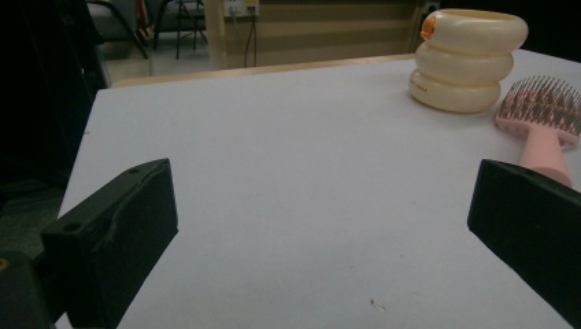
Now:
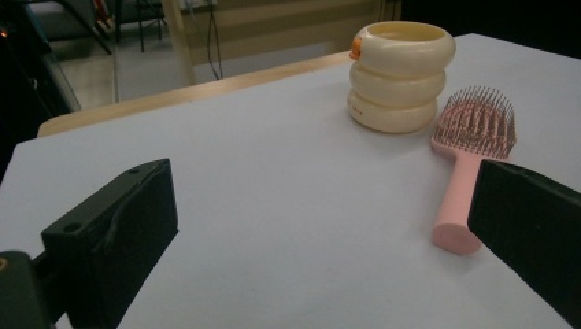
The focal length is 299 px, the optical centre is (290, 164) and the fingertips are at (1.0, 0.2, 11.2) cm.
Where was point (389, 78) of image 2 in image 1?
[459, 55]
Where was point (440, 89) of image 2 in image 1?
[506, 73]
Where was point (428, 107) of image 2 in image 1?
[493, 89]
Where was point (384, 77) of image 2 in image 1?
[454, 54]
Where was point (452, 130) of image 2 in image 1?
[520, 110]
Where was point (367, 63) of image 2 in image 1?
[439, 40]
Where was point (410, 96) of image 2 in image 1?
[478, 74]
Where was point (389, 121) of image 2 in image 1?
[455, 98]
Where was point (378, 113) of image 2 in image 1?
[445, 90]
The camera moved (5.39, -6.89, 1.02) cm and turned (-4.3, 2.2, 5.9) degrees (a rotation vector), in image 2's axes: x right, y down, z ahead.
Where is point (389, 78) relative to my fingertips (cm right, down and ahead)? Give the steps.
Match in image 1: (459, 55)
Lens distortion: small
Corrected for the turn = (459, 55) rotated by (4.3, -2.2, -5.9) degrees = (436, 15)
Disparity in y = 15 - 78 = -63 px
Pixels from centre = 15 - 164 = -149 px
Depth = (focal length · move down - pixels from centre · move ahead) / disparity = (299 · (-6.89) - (-149) · 1.02) / (-63) = (-2060.11 - (-151.98)) / (-63) = -1908.13 / (-63) = 30.3 cm
Right of the camera = (x - centre x) · depth / focal length = (389 - 290) · 30.3 / 299 = 10.0 cm
Down from the camera = (y - centre y) · depth / focal length = (78 - 164) · 30.3 / 299 = -8.7 cm
From the fingertips = (right, down, depth) - fingertips = (10.0, -8.7, 30.3) - (1.0, 0.2, 11.2) = (9.0, -8.9, 19.1) cm
Between the fingers? no
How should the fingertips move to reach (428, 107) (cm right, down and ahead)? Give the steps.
Match in image 1: (493, 89)
Lens distortion: small
Corrected for the turn = (493, 89) rotated by (4.3, -2.2, -5.9) degrees = (471, 47)
Disparity in y = 47 - 107 = -60 px
Pixels from centre = 47 - 164 = -117 px
Depth = (focal length · move down - pixels from centre · move ahead) / disparity = (299 · (-6.89) - (-117) · 1.02) / (-60) = (-2060.11 - (-119.34)) / (-60) = -1940.77 / (-60) = 32.3 cm
Right of the camera = (x - centre x) · depth / focal length = (428 - 290) · 32.3 / 299 = 14.9 cm
Down from the camera = (y - centre y) · depth / focal length = (107 - 164) · 32.3 / 299 = -6.2 cm
From the fingertips = (right, down, depth) - fingertips = (14.9, -6.2, 32.3) - (1.0, 0.2, 11.2) = (13.9, -6.4, 21.1) cm
Between the fingers? no
